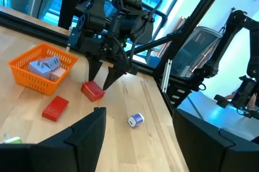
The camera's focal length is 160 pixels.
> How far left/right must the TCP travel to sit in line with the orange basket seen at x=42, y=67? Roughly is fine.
Left 0.21m.
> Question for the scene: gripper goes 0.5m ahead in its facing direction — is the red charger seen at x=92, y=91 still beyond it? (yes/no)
No.
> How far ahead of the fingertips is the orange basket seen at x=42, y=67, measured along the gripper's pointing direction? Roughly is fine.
Roughly 0.27m.
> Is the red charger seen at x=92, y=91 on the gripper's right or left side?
Left.
